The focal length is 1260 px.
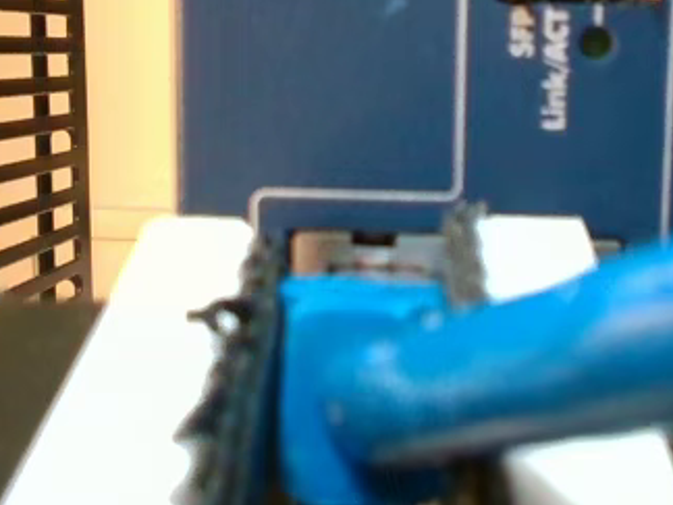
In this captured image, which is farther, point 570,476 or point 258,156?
point 258,156

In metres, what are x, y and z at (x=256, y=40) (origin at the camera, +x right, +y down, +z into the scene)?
(-0.006, -0.016, 0.097)

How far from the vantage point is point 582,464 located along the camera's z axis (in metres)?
0.073

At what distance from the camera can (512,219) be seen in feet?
0.316

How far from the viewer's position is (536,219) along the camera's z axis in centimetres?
9.6

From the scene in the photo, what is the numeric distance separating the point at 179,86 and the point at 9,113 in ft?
1.173

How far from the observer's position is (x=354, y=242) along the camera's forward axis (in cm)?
9.9

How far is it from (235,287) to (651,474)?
0.034 metres

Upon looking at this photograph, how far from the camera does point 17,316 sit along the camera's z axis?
88mm

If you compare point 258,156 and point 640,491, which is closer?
point 640,491

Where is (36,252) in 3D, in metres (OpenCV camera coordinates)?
(-0.110, 0.000, 0.474)

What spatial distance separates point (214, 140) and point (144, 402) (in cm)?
2.7

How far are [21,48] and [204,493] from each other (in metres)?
0.402

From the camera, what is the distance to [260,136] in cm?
9.9

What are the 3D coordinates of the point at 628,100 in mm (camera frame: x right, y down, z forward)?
(22, -11, 94)

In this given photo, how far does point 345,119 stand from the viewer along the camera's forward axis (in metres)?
0.097

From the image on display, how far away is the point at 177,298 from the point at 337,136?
0.060 feet

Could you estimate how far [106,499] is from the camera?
7.0 centimetres

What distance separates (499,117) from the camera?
0.096 meters
